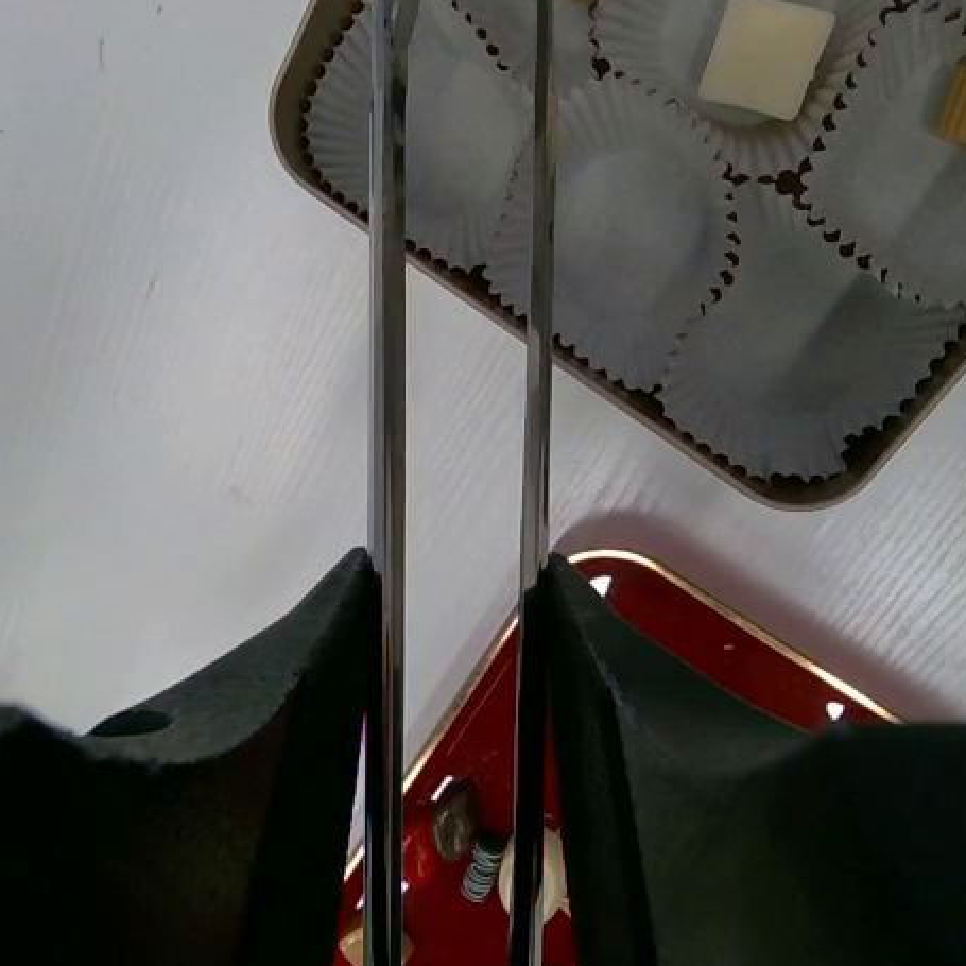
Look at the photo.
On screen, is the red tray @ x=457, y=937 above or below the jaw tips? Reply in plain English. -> The red tray @ x=457, y=937 appears below the jaw tips in the image.
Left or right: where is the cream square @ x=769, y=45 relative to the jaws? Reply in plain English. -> From the hand's current position, the cream square @ x=769, y=45 is to the right.
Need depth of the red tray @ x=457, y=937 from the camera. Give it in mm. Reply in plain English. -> The red tray @ x=457, y=937 appears at a camera distance of 336 mm.
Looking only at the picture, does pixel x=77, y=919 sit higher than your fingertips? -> No.
